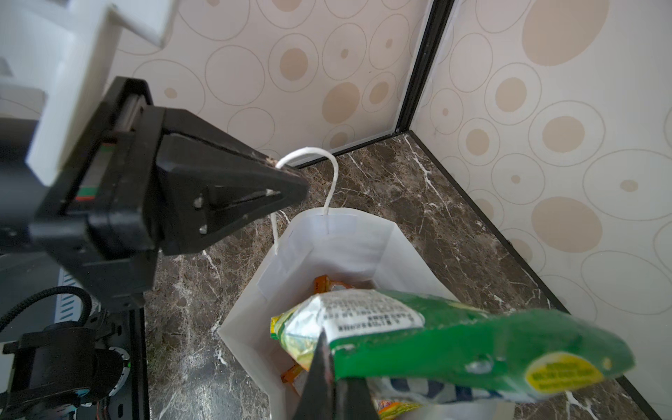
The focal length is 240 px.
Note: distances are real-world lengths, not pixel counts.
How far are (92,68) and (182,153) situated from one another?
3.7 centimetres

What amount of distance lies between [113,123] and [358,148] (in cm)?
58.4

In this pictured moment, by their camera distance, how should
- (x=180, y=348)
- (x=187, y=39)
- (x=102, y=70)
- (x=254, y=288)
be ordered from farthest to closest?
1. (x=180, y=348)
2. (x=187, y=39)
3. (x=254, y=288)
4. (x=102, y=70)

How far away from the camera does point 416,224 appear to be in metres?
0.536

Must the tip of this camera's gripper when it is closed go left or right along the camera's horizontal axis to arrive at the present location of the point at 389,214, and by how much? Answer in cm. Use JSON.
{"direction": "right", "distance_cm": 12.7}

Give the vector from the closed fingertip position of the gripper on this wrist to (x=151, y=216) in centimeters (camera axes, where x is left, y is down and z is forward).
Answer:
(7.4, -4.7, 0.2)

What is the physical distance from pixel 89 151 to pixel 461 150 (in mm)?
656

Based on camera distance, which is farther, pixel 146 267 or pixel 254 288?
pixel 254 288

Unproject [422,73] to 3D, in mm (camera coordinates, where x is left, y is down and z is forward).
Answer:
(-218, -315, 588)

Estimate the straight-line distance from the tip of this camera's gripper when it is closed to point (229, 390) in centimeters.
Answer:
38.8

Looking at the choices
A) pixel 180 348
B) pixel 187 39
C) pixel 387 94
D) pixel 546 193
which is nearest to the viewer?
pixel 187 39

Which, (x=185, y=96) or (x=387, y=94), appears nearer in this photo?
(x=185, y=96)

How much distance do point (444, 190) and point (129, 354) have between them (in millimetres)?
691

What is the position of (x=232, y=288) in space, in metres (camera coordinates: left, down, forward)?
(0.195, 0.144, 0.447)

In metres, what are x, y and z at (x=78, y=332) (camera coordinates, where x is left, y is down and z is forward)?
(0.318, 0.144, 0.291)

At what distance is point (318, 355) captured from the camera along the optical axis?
0.254ft

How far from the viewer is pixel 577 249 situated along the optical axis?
1.421 feet

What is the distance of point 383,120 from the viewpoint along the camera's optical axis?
704 mm

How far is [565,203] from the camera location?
429 millimetres

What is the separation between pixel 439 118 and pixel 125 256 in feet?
2.234

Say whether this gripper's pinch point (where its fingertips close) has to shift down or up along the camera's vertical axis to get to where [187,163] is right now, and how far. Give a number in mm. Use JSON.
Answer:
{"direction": "up", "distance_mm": 69}

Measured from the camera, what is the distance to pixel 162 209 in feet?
0.374

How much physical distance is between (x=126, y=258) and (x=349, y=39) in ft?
1.714

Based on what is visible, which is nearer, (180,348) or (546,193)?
(180,348)

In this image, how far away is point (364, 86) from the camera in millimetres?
580

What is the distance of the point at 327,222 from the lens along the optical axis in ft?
0.822

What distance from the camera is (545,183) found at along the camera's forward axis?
44.7cm
